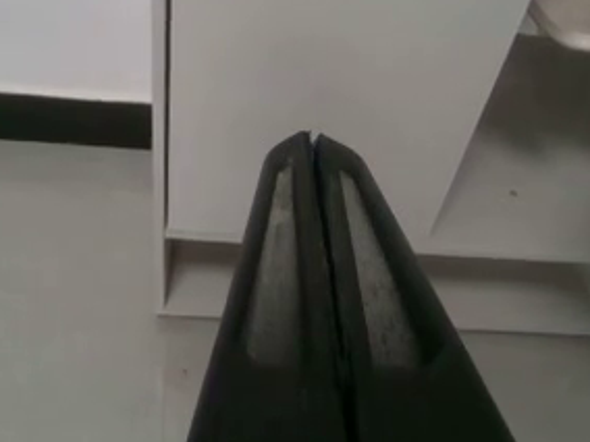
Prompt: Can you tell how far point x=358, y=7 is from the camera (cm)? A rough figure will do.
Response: 37

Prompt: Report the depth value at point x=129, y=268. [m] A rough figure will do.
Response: 0.62

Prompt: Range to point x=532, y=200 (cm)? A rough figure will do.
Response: 59

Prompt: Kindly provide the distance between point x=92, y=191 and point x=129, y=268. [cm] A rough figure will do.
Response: 10

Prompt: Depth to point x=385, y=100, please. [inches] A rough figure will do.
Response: 16

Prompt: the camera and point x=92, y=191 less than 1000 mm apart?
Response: Yep.

